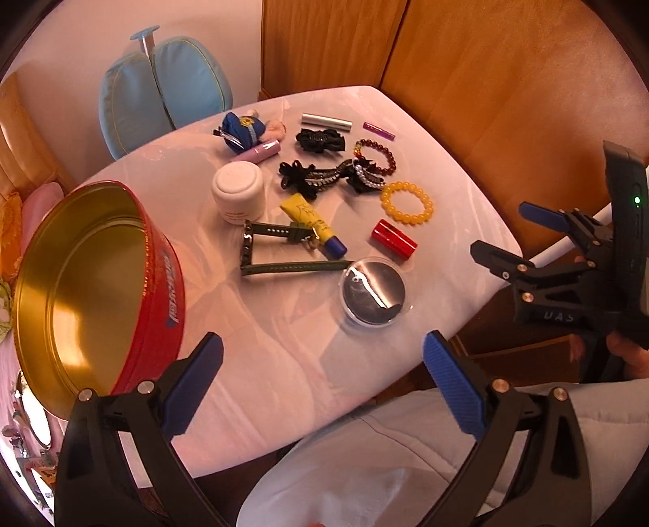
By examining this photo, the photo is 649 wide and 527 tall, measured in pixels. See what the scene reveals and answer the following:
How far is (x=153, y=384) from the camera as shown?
2.58 inches

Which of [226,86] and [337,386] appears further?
[226,86]

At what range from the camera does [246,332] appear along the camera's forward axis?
0.24 m

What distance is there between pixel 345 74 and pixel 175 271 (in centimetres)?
62.9

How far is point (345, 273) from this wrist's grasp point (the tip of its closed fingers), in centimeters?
13.8

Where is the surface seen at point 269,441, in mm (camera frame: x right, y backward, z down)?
(-52, -197, 173)

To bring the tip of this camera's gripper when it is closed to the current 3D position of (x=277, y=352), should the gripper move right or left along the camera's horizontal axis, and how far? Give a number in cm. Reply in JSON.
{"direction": "left", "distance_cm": 4.4}

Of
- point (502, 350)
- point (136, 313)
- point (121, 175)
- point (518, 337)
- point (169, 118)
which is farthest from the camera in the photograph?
point (169, 118)

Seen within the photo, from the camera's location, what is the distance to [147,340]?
160 millimetres

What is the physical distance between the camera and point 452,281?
29.0 cm

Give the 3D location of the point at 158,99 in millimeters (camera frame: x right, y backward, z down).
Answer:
(-496, -501, -506)

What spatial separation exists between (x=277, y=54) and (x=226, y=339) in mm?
1048

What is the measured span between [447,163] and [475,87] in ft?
0.55

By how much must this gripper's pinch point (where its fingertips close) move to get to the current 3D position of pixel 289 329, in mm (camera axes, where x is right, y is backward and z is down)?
(-33, -114, 29)

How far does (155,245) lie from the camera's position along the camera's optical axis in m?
0.19

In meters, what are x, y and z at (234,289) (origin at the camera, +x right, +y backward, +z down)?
(-0.094, -0.253, 0.025)

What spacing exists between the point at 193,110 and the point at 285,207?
2.080ft

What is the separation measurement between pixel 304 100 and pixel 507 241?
0.45 meters

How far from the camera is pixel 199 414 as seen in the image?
197 mm

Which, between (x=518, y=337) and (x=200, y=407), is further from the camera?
(x=518, y=337)

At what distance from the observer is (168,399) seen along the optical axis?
0.205 feet

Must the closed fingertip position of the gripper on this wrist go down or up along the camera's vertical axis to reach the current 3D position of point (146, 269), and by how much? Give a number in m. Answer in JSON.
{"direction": "up", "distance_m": 0.032}

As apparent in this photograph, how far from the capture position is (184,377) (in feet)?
0.25

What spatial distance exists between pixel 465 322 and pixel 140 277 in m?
0.41

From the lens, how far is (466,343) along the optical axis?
2.070 ft

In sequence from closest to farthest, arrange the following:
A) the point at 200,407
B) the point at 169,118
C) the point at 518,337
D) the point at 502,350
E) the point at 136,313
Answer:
1. the point at 200,407
2. the point at 136,313
3. the point at 518,337
4. the point at 502,350
5. the point at 169,118

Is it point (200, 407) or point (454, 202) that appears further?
point (454, 202)
